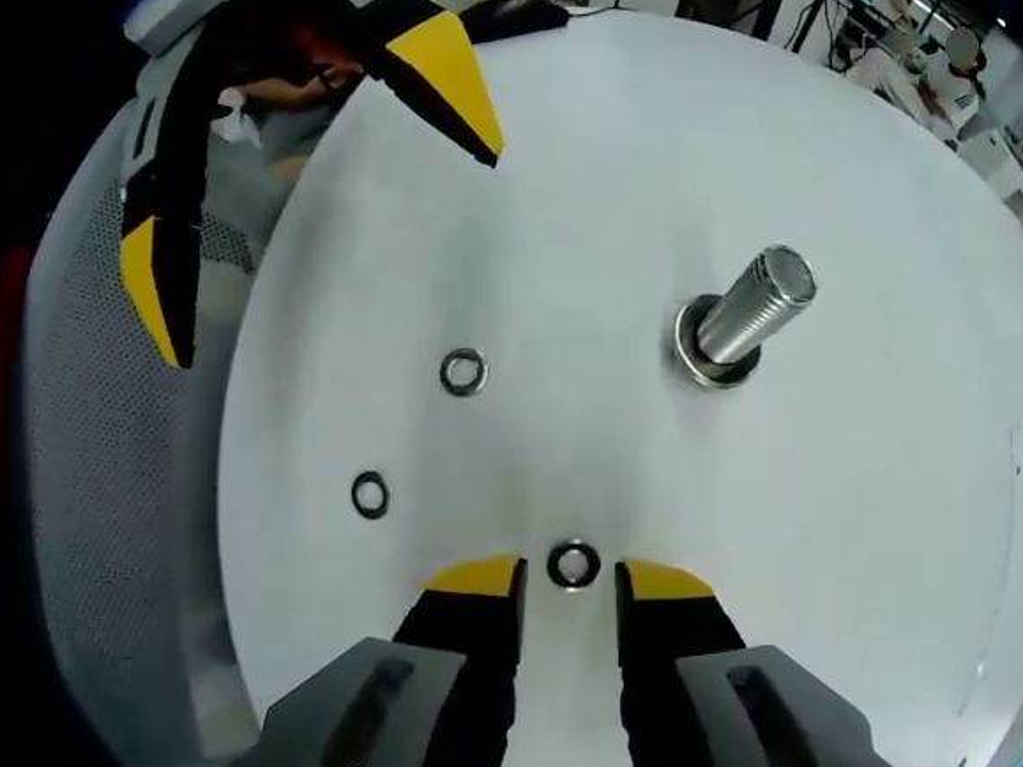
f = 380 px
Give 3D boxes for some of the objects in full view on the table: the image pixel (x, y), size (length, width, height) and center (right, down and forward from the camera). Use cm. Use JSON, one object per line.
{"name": "silver metal bolt", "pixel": [719, 340], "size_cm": [3.2, 2.5, 6.6], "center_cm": [6.8, -1.8, 10.3]}

